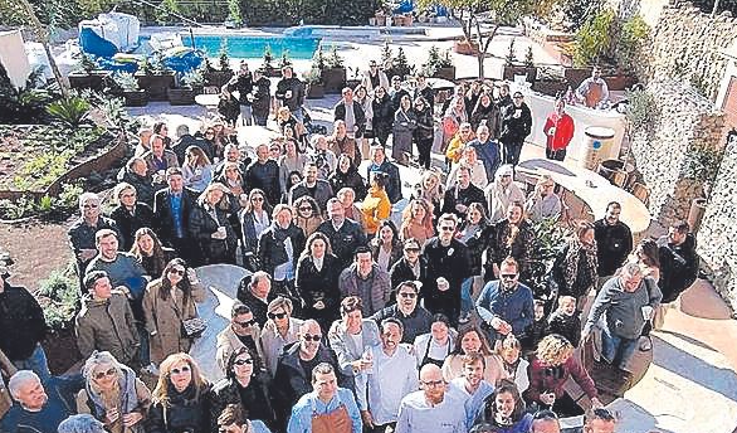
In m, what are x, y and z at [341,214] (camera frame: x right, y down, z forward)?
(-0.27, -0.01, 6.31)

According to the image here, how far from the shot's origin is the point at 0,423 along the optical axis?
4479 mm

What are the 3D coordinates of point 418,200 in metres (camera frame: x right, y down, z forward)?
(0.54, -0.16, 6.58)

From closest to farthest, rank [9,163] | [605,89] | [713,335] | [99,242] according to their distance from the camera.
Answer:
[99,242]
[713,335]
[9,163]
[605,89]

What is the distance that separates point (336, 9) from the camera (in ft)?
103

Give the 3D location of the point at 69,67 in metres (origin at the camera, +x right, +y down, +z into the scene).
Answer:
(-9.03, -4.47, 19.25)

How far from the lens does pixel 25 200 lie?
9688mm

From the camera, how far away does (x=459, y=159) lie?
8.63 metres

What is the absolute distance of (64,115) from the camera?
43.6 feet

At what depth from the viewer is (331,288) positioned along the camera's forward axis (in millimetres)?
6019

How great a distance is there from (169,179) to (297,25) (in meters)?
25.9

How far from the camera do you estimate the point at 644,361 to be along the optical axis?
18.4 feet

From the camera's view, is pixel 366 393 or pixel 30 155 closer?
pixel 366 393

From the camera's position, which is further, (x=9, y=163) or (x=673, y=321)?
(x=9, y=163)

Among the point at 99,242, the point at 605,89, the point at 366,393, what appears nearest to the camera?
the point at 366,393

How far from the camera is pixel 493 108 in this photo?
37.4ft

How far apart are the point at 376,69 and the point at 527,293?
9.15 meters

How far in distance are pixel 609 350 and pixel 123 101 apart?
14.1 m

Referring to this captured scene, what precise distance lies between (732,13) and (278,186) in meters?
13.5

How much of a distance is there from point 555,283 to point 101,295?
4357 mm

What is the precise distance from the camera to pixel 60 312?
6.54 meters

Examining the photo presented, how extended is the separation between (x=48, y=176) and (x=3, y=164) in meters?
1.42

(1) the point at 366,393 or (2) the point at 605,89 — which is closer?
(1) the point at 366,393
